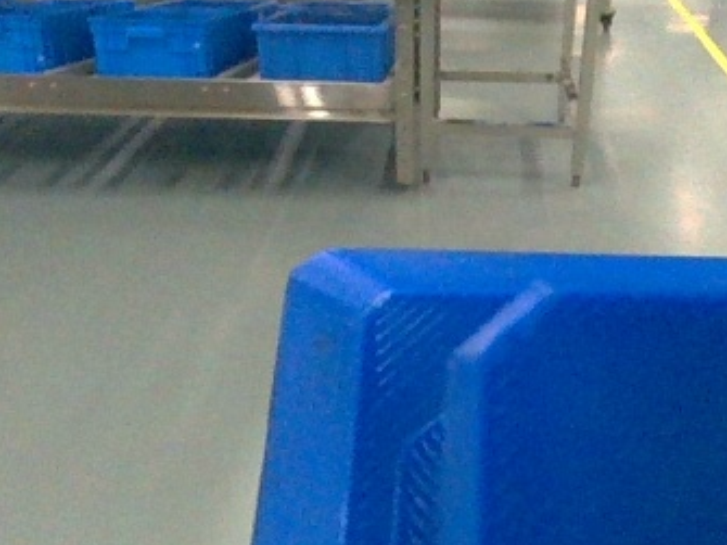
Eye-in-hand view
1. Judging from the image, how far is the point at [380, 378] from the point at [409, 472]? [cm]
0.7
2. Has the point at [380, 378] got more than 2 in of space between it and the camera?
Yes.
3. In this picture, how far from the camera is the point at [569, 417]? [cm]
6.0
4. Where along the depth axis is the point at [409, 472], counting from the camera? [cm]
6.4
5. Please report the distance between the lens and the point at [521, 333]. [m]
0.061
